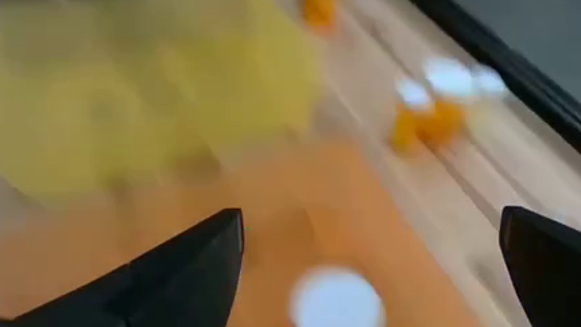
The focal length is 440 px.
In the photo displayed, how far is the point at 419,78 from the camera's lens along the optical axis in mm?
472

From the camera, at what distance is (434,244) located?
0.33 meters

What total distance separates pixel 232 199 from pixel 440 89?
0.19 meters

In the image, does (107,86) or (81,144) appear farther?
(107,86)

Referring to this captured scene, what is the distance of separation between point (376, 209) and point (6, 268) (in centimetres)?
26.4

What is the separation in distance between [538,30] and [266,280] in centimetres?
256.2

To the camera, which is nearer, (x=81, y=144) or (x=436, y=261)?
(x=436, y=261)

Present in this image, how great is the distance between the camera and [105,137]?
1.301 ft

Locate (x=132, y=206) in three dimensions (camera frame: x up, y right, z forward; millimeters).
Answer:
(-32, -119, 350)

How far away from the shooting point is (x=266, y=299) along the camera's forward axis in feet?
0.99

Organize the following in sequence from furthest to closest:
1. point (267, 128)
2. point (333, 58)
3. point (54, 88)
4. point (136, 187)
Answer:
point (333, 58)
point (54, 88)
point (267, 128)
point (136, 187)

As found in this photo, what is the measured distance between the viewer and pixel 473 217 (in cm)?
34.9

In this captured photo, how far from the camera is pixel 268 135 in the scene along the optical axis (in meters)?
0.40

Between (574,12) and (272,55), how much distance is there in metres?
2.75

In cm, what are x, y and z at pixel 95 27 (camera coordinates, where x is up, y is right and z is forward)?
(13.3, -18.8, 44.5)

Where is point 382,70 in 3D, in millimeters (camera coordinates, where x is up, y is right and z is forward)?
(104, 103, 479)

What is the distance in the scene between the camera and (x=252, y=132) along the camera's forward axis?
397 mm

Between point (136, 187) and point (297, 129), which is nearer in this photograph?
point (136, 187)

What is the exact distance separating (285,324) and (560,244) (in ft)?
0.78

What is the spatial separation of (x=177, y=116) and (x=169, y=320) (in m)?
0.36

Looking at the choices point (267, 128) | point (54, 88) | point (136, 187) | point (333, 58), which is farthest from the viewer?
point (333, 58)

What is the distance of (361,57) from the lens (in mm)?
495

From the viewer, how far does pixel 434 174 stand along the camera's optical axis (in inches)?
14.95
